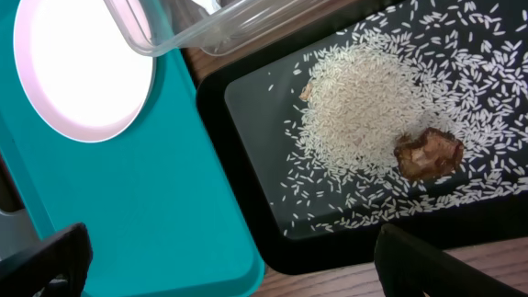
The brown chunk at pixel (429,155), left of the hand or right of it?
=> right
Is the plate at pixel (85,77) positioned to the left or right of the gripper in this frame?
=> left
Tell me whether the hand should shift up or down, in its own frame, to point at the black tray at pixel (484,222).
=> down
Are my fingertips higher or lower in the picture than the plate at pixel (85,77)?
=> lower
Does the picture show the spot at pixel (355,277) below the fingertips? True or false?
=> true
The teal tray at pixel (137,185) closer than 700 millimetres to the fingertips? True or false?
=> true
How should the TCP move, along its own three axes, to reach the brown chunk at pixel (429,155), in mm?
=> right: 146 millimetres, down: 37 millimetres and forward: 121 millimetres
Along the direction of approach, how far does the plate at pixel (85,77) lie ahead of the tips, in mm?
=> 255 millimetres
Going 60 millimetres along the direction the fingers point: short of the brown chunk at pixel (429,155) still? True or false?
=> true
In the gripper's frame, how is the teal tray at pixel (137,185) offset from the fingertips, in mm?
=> left: 111 millimetres, down: 130 millimetres and forward: 215 millimetres
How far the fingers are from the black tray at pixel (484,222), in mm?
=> 245 millimetres
